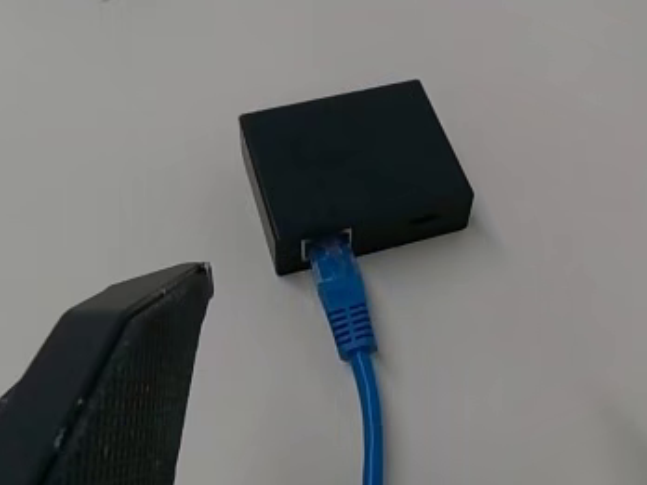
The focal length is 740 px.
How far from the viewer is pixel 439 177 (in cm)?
18.2

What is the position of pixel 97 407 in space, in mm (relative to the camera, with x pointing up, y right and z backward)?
(-15, -20, -68)

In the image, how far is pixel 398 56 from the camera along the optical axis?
0.23 m

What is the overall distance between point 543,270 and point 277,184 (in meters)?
0.07

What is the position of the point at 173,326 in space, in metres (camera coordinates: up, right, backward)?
(-0.010, -0.017, -0.088)

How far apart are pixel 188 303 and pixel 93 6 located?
0.18m

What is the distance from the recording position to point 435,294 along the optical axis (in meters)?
0.18

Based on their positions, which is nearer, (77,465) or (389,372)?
(77,465)

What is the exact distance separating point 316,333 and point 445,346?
0.03m

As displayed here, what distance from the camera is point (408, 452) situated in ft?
0.51

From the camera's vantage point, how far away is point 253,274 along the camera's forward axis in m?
0.18

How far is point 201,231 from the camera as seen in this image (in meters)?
0.19

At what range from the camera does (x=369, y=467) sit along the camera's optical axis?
15.2 cm

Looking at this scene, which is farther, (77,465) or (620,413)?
(620,413)

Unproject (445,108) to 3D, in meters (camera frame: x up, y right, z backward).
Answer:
(0.040, 0.037, -0.218)

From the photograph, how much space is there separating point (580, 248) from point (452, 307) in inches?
1.56

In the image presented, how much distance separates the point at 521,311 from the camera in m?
0.18

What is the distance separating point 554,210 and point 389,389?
0.07 m

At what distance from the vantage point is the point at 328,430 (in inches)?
6.26

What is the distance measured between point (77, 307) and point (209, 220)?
0.12 metres

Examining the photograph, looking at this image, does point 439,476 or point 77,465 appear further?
point 439,476
